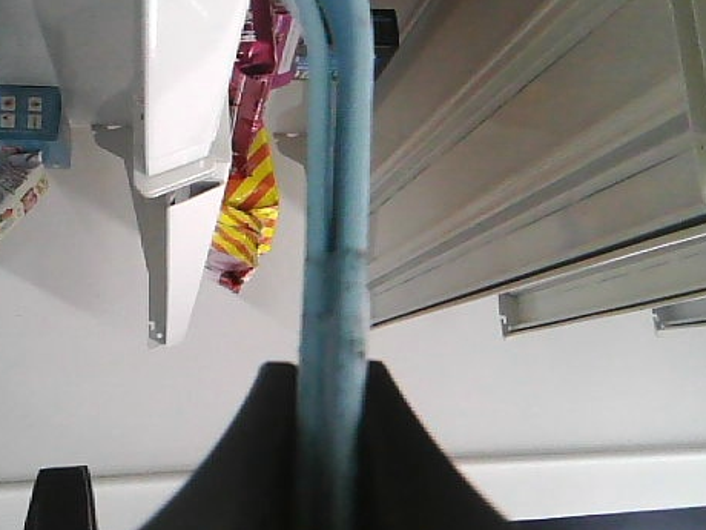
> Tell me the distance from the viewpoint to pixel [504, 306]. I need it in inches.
That's 51.6 in.
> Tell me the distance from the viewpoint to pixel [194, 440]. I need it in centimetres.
Roughly 124.0 cm.
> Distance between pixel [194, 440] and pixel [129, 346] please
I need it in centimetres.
18.5 cm or so.
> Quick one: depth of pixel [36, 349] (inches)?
It's 46.7 in away.
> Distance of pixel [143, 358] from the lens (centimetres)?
Close to 122.3 cm.
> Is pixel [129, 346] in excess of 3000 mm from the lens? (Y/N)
N
